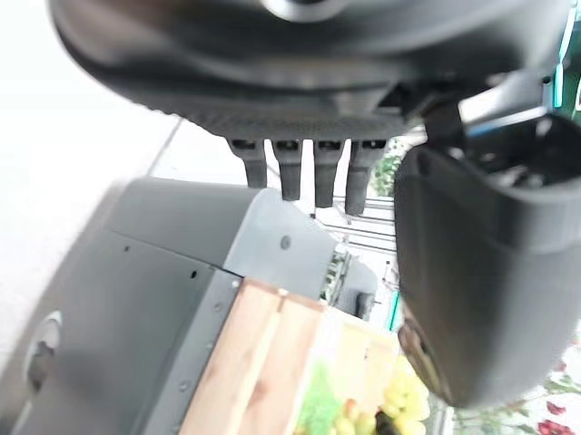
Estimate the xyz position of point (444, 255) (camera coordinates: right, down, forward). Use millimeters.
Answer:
(31, 6, 61)

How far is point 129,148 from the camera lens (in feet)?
1.987

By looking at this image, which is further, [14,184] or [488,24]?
[14,184]

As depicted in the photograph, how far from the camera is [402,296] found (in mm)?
85

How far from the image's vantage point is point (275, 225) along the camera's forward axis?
0.419 metres

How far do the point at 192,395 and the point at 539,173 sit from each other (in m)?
0.396

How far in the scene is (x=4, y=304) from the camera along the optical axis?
1.560ft

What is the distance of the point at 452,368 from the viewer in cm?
7.5

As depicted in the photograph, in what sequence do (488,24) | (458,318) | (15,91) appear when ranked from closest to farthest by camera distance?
(488,24)
(458,318)
(15,91)

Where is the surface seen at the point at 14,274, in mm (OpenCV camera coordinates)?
(-514, 86, 482)

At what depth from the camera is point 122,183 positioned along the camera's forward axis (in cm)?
60.3

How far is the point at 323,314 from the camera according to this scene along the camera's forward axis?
11.99 inches

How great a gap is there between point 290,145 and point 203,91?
0.051 metres

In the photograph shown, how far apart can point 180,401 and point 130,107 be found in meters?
0.581

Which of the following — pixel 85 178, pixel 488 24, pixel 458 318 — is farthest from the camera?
pixel 85 178

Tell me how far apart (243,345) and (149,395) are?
0.110 metres

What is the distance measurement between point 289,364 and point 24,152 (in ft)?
1.864

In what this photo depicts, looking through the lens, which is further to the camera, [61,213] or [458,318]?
[61,213]

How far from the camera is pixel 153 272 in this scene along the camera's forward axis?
390mm

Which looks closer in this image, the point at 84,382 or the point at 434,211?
the point at 434,211

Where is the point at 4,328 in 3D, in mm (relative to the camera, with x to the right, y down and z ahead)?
(-533, 182, 479)

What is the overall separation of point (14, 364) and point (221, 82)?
701 mm

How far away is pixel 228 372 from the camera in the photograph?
324 mm
